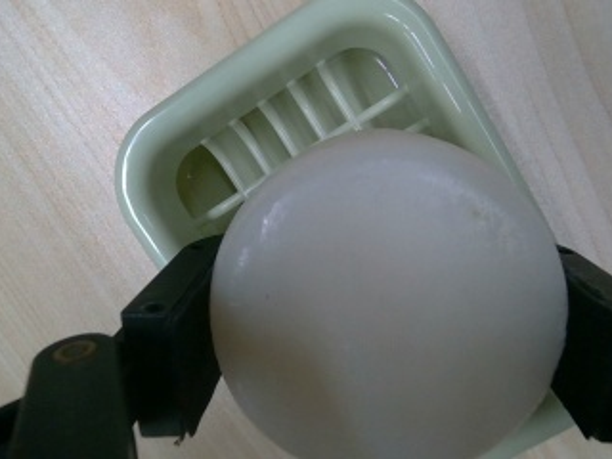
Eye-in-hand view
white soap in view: yes
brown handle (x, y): not in view
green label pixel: not in view
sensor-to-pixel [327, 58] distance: 9.6 centimeters
